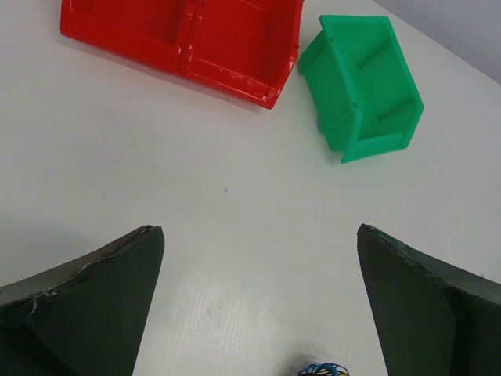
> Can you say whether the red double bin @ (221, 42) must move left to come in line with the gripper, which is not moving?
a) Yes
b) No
b)
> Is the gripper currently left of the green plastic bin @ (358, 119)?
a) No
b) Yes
b)
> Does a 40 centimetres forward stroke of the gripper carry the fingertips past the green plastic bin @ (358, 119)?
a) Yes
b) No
a)
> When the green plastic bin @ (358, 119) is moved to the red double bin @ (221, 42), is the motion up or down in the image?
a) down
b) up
b)
